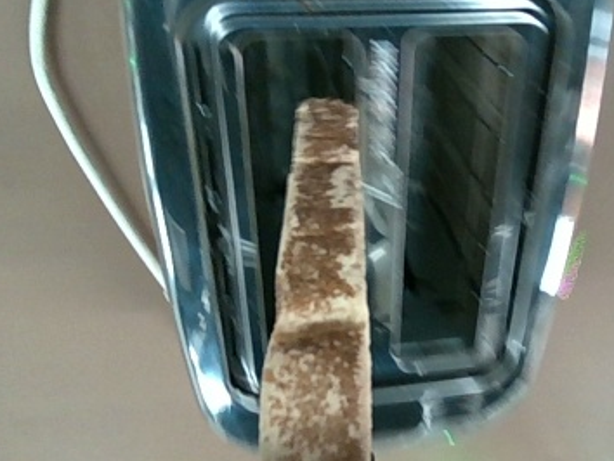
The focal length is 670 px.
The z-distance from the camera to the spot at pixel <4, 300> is 0.464 m.
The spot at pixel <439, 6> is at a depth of 0.197 m.
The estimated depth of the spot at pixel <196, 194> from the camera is 0.225 m.
